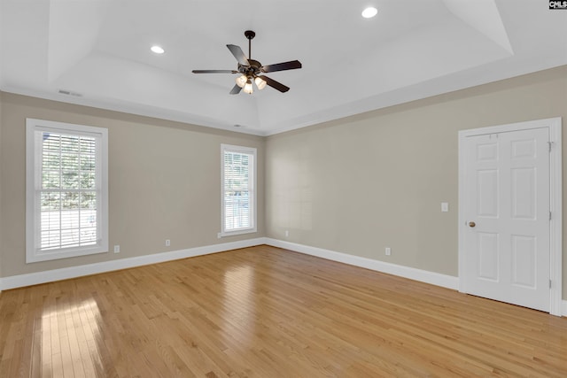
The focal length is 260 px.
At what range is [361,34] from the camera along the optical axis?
3408 mm

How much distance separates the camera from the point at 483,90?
11.6 ft

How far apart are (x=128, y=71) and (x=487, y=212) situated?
563 centimetres

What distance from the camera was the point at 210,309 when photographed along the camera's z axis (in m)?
3.13

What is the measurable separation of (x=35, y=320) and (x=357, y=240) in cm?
460

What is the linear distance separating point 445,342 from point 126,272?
4718 mm

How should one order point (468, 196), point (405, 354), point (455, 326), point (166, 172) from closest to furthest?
point (405, 354) → point (455, 326) → point (468, 196) → point (166, 172)

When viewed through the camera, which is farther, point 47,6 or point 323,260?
point 323,260

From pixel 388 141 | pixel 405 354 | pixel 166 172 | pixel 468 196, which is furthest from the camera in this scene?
pixel 166 172

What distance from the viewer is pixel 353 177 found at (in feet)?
16.5

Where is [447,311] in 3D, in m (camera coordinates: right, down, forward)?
(1.91, 1.42, 3.08)

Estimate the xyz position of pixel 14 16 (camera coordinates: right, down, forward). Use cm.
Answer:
(-248, -159, 244)

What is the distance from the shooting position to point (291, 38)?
3.51 m

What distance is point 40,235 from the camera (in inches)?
159

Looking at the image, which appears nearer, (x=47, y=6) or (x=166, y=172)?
(x=47, y=6)

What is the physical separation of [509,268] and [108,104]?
21.1 feet

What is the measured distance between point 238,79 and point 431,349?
3.39m

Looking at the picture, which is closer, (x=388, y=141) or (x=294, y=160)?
(x=388, y=141)

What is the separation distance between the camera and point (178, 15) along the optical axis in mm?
3045

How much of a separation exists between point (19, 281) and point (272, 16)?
200 inches

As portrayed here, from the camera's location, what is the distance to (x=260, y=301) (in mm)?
3363

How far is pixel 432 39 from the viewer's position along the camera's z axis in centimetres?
330

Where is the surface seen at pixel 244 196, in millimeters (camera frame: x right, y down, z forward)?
(-968, 200, 6641)
